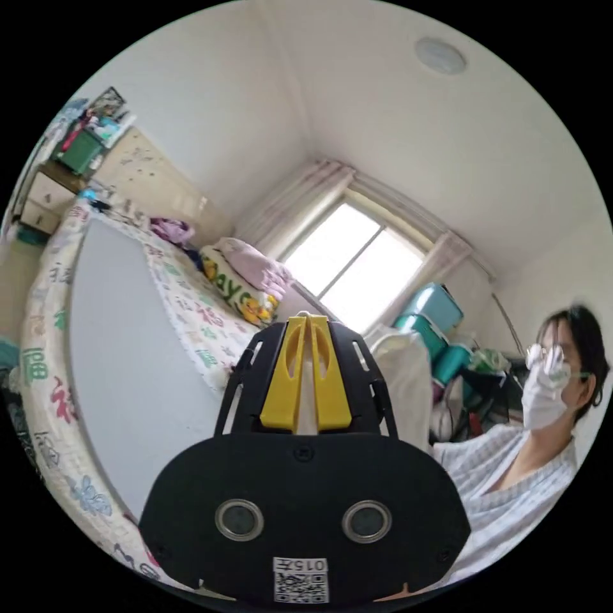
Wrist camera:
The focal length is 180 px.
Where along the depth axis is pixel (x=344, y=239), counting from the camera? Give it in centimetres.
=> 261.2 cm.
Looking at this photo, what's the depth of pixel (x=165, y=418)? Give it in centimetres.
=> 33.1 cm.
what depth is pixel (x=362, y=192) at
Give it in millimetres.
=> 2435 mm.
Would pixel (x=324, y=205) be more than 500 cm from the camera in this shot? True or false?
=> False.
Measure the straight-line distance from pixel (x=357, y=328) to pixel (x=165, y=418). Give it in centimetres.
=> 221.8 cm.
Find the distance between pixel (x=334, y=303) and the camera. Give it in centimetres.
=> 246.0 cm.
